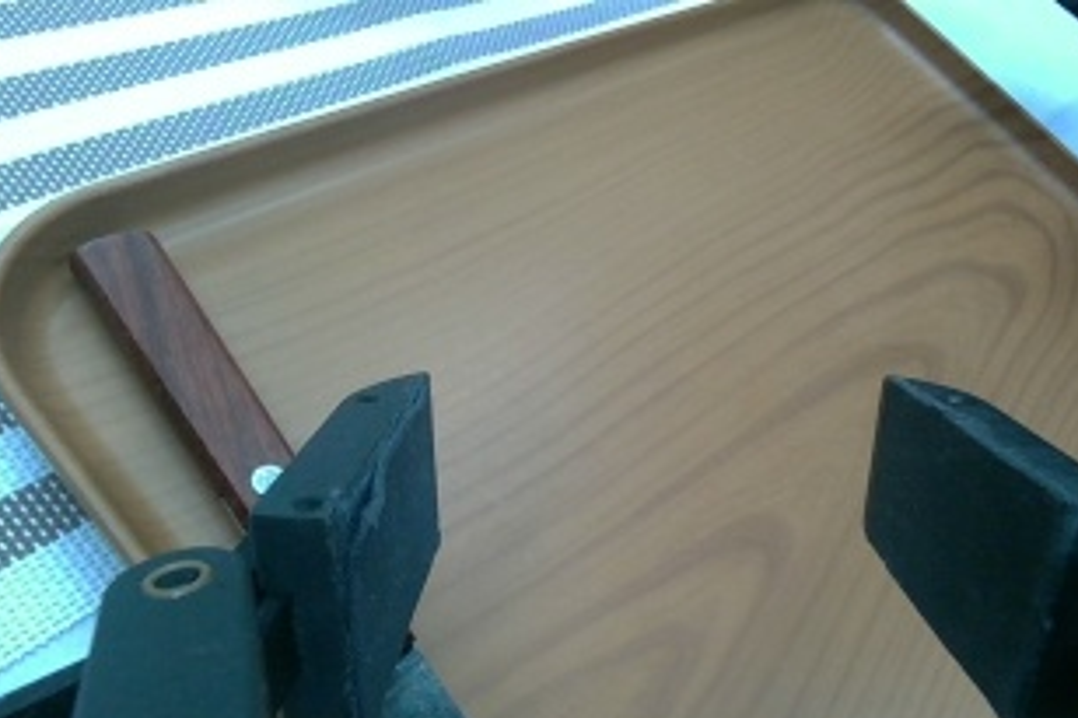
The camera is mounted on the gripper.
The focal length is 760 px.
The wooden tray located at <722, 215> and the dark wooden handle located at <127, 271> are 16.3 cm apart.
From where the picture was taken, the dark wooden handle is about 14.4 cm away.
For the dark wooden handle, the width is 1.4 cm.
